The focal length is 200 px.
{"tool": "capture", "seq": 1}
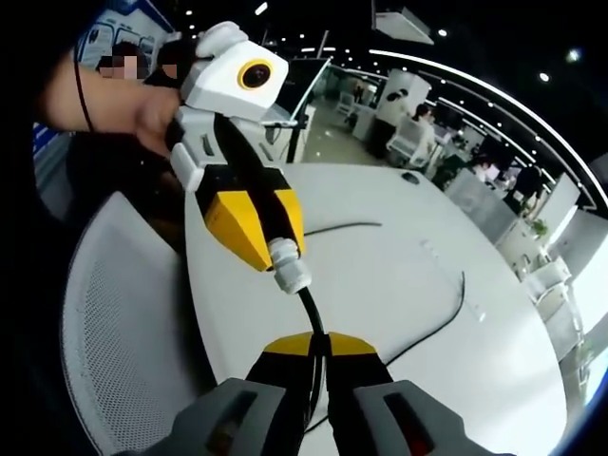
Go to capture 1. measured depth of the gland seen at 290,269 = 11 centimeters.
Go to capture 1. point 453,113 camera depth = 248 centimeters.
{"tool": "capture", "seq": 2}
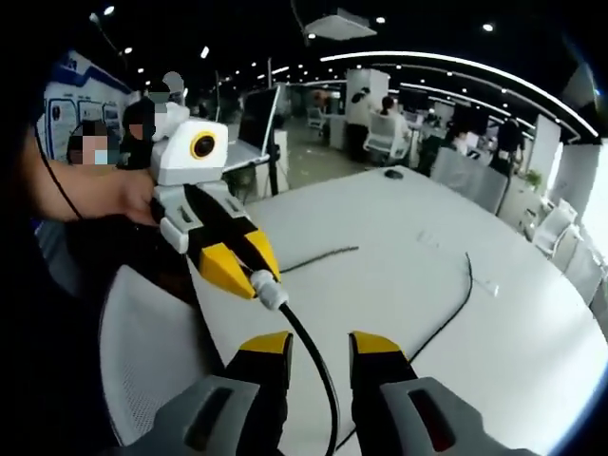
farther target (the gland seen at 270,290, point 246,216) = Point 246,216.
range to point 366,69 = 342 centimeters.
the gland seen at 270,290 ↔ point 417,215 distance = 66 centimeters.
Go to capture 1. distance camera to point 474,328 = 35 centimeters.
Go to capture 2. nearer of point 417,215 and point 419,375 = Point 419,375.
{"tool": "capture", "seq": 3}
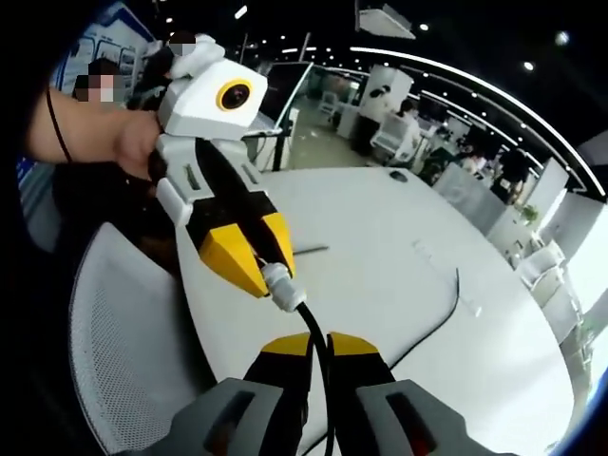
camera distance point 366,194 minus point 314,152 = -215 centimeters.
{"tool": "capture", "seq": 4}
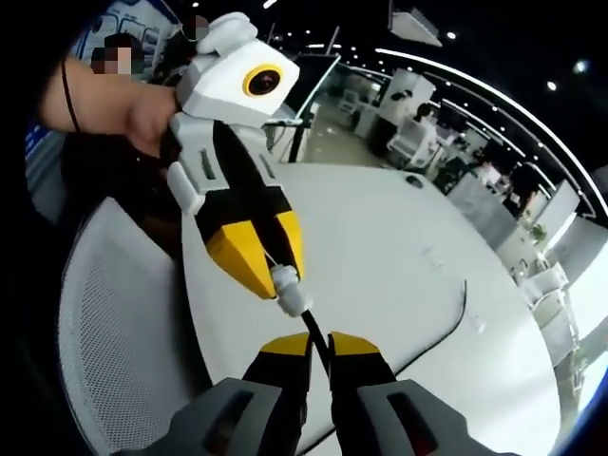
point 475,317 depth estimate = 40 centimeters.
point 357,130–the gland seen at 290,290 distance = 431 centimeters.
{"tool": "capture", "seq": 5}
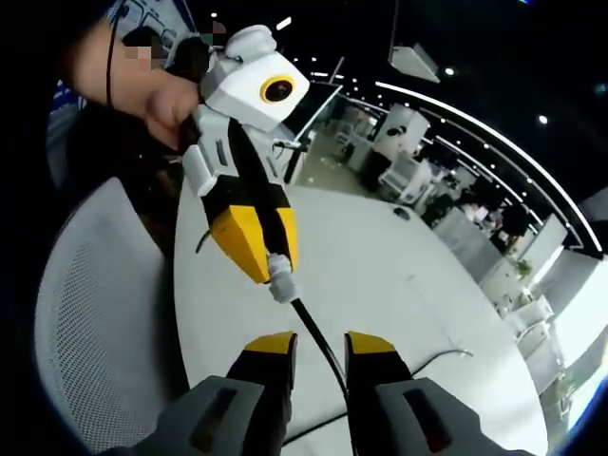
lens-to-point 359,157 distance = 386 centimeters.
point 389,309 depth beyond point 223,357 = 20 centimeters.
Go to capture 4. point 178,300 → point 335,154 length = 283 centimeters.
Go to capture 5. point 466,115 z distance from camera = 272 centimeters.
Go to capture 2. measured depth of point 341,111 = 456 centimeters.
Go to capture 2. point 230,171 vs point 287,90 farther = Point 287,90.
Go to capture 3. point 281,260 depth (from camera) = 14 centimeters.
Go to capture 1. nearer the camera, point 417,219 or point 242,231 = Point 242,231.
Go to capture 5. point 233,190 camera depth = 11 centimeters.
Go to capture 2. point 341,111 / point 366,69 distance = 140 centimeters.
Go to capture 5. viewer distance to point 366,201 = 90 centimeters.
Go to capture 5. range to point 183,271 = 29 centimeters.
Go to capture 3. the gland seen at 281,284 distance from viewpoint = 12 centimeters.
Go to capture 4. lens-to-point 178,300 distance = 27 centimeters.
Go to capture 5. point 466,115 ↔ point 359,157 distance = 269 centimeters.
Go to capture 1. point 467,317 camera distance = 38 centimeters.
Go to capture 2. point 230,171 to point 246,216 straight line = 46 centimeters.
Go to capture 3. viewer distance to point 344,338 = 10 centimeters.
